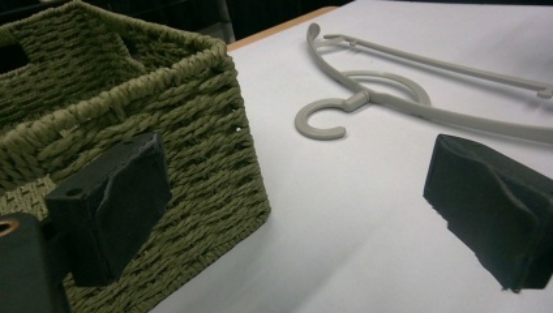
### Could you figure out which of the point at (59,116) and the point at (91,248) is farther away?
The point at (59,116).

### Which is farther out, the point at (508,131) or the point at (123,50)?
The point at (123,50).

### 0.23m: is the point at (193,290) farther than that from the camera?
No.

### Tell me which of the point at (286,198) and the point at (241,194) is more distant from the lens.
The point at (286,198).

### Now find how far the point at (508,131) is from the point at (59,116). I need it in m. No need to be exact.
About 0.30m.

